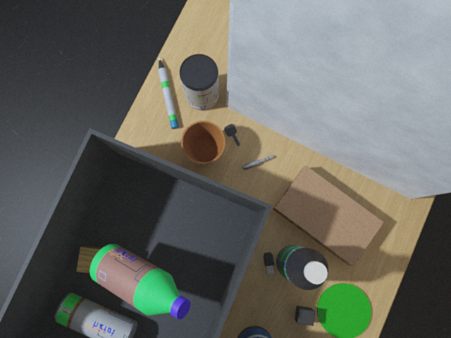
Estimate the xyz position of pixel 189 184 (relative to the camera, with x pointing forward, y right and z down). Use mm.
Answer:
(786, -68, 29)

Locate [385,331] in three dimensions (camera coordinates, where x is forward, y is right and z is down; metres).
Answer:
(1.513, 0.583, 0.593)

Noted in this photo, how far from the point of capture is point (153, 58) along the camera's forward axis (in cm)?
165.9

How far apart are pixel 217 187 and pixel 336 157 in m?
0.264

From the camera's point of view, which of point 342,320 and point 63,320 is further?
point 342,320

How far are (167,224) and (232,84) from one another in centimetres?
28.9

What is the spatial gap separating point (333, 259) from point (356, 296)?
77mm

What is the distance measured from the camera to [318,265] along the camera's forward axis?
57.9cm

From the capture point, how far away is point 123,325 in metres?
0.703

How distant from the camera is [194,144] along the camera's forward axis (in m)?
0.796

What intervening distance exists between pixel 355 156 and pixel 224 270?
0.311 m

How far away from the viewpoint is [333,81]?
493 mm

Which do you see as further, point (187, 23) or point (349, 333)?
point (187, 23)

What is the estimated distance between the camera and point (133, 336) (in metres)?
0.745

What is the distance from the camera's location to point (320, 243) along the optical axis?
764 millimetres

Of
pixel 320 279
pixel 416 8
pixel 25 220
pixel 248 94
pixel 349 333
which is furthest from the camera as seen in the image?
pixel 25 220

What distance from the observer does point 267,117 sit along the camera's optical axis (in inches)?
29.39

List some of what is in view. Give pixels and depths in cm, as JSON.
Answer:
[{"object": "plug", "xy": [269, 263], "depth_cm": 75.7}, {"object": "bottle", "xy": [138, 282], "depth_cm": 61.2}]
